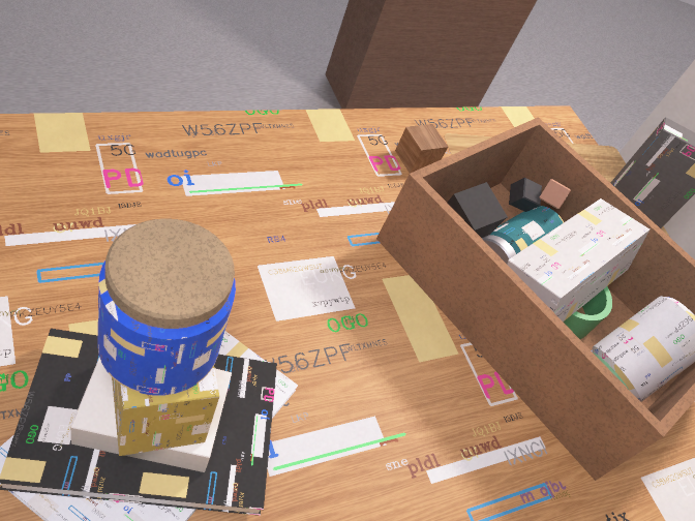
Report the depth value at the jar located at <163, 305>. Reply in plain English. 427 millimetres.
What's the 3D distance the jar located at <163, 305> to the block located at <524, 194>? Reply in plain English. Roughly 555 millimetres in a straight line.
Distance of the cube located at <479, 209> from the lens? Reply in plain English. About 798 millimetres.
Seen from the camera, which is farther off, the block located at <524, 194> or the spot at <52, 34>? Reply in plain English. The spot at <52, 34> is the more distant one.
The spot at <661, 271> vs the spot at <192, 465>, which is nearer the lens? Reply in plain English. The spot at <192, 465> is in front.
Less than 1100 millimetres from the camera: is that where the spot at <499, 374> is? yes
